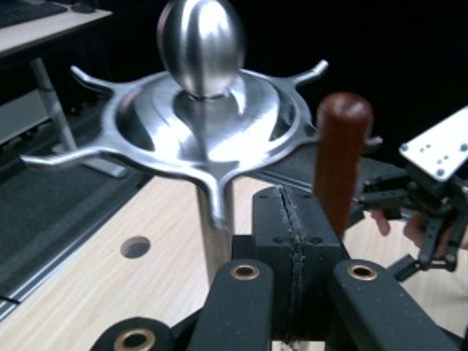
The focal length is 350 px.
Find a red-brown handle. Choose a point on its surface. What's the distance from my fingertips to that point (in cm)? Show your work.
Where the fingertips would meet: at (280, 216), depth ≈ 11.4 cm
Red-brown handle: at (340, 152), depth ≈ 13.6 cm
Forward = object depth − fingertip depth = 13.6 − 11.4 = 2.2 cm
Right of the fingertips ≈ 2.5 cm
Down from the fingertips ≈ -2.4 cm
Distance = √(forward² + right² + down²) = √(2.2² + 2.5² + (-2.4)²) = 4.1 cm
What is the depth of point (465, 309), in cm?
50.6
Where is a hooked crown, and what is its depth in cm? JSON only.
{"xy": [203, 121], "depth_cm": 12.9}
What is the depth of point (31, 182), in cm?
176.8
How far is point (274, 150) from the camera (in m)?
0.118
